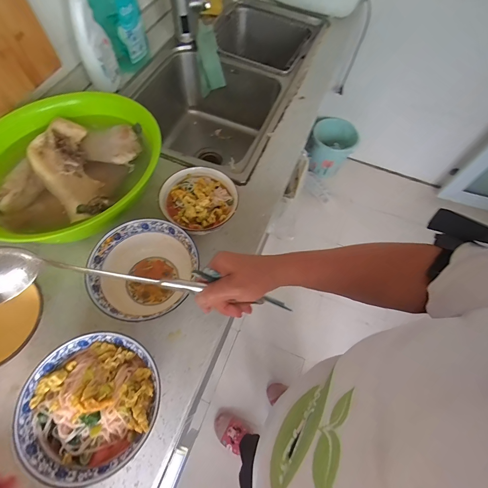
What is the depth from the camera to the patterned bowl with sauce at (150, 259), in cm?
50.4
